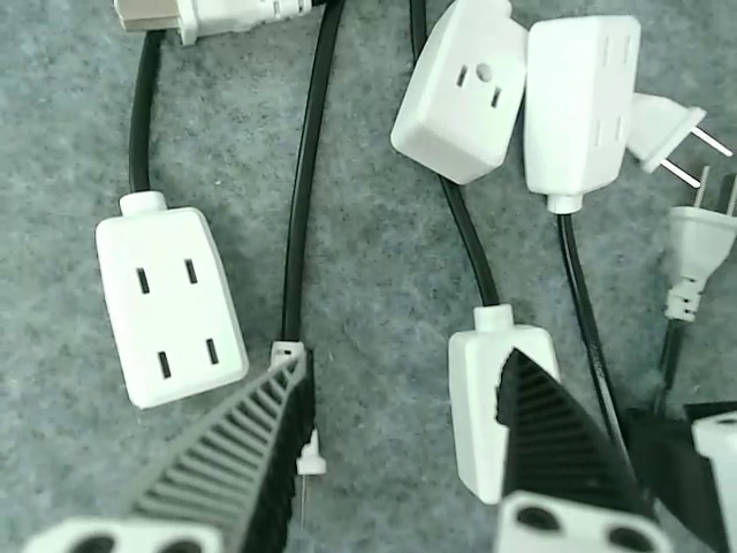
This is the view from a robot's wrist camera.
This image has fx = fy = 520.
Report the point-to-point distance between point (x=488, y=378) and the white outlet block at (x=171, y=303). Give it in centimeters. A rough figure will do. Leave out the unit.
9
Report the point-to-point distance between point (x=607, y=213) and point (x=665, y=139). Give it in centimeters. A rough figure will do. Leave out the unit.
3
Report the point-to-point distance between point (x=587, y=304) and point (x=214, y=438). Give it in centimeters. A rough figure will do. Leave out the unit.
14
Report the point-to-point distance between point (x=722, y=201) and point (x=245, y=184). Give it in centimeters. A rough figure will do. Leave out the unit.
17
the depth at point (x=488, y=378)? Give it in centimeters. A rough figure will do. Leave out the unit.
15
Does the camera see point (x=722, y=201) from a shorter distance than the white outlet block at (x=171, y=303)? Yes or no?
no
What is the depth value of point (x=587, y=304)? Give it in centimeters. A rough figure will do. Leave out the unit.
18
